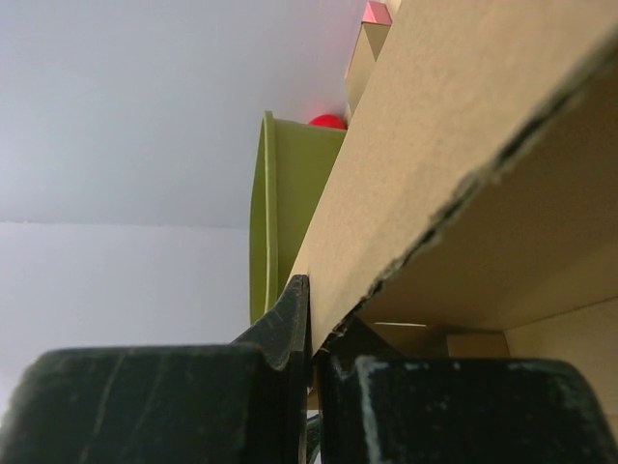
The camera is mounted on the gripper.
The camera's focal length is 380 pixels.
Input: From where this photo was taken, how far away is point <214, 368>?
[1] 0.7 cm [2] 3.3 cm [3] 1.2 cm [4] 2.0 cm
Output: 2
Input: From the viewpoint of this shot, is point <269, 148> under 100 cm away?
[1] Yes [2] No
Output: 1
Input: Quick one: depth of point <27, 197>?
[1] 81.7 cm [2] 45.2 cm
Output: 1
Input: Determine whether point <184, 250> is positioned at a distance of less than 40 cm from the camera.
[1] No [2] Yes
Output: 1
Input: Let me know the depth of point <424, 170>.
[1] 15.4 cm [2] 7.2 cm
Output: 2
Input: which one closer to camera, point <62, 339> or point <208, 17>?
[1] point <62, 339> [2] point <208, 17>
Output: 2
Input: How far is point <424, 170> from point <214, 368>?
[1] 21.6 cm [2] 42.9 cm [3] 5.5 cm [4] 10.8 cm
Output: 3
